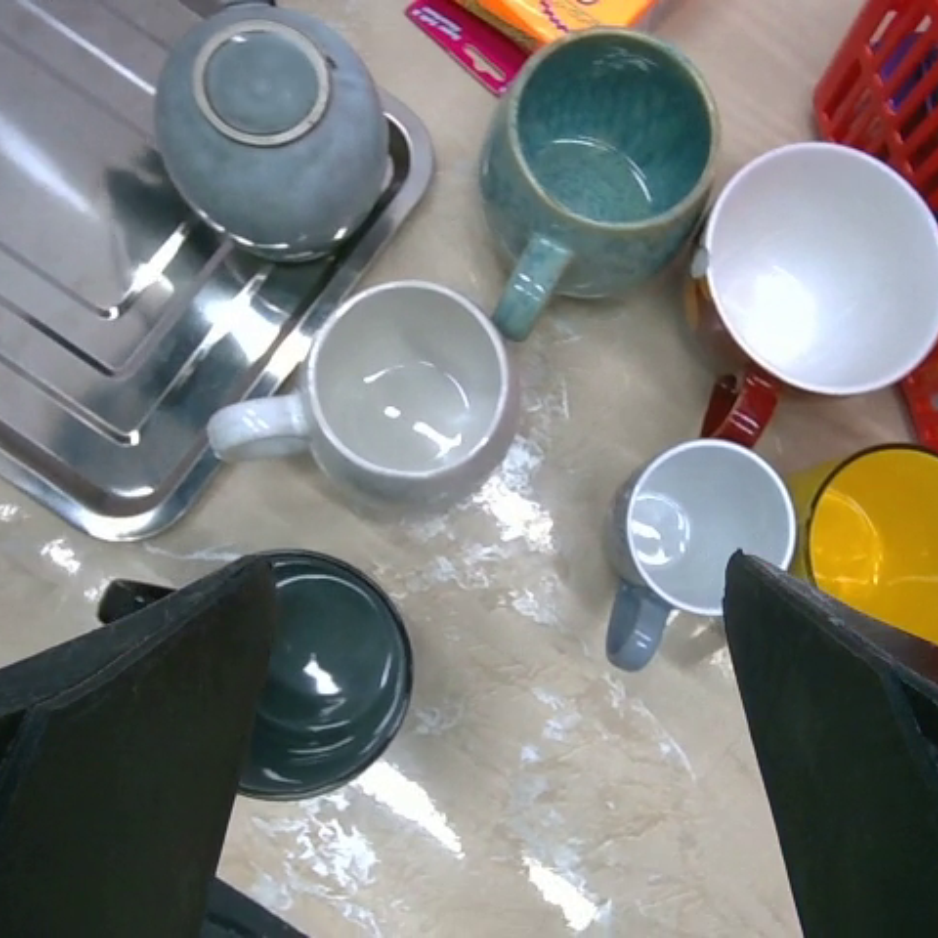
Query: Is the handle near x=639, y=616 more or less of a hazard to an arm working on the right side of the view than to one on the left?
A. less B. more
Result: B
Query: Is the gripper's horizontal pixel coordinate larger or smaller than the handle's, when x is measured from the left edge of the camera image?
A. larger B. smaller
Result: B
